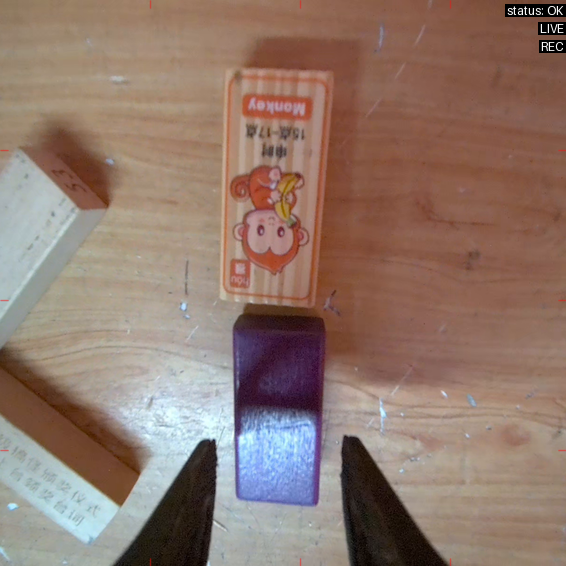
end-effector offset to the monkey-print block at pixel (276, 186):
0 centimeters to the left, 7 centimeters up and 3 centimeters forward
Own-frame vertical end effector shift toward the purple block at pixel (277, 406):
up
